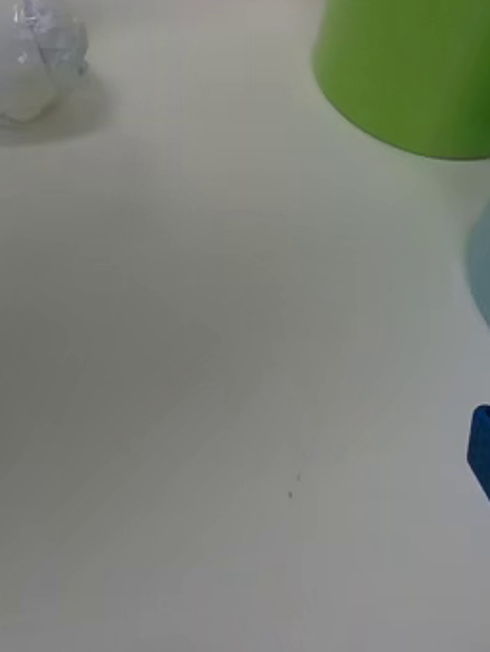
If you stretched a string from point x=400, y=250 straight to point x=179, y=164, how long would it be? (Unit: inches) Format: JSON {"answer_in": 5.0}
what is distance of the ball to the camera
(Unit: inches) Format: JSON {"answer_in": 13.8}
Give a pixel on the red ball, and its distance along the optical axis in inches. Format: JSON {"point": null, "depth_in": null}
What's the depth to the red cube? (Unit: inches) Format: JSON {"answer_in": null}
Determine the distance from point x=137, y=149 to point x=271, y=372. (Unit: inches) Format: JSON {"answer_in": 5.8}
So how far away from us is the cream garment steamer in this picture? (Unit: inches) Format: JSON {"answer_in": null}
